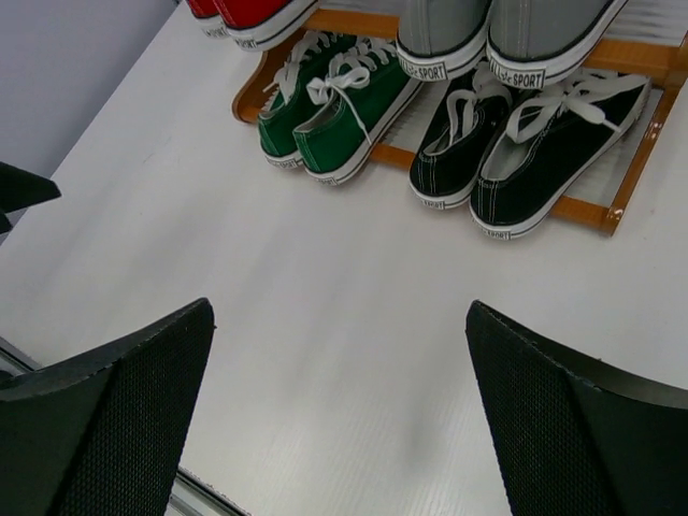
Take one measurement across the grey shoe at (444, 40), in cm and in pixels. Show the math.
Real size ≈ 6.1 cm
Edges: (397, 40), (485, 40)
Size in the image = 485 - 397 = 88 px
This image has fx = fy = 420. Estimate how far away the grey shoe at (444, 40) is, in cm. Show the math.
Depth = focal length · real size / size in the image = 420 · 6.1 / 88 = 29.1 cm
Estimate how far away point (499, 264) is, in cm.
40.1
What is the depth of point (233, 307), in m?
0.480
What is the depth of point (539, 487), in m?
0.094
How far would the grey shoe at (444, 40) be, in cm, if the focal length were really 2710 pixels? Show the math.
Depth = focal length · real size / size in the image = 2710 · 6.1 / 88 = 187.9 cm
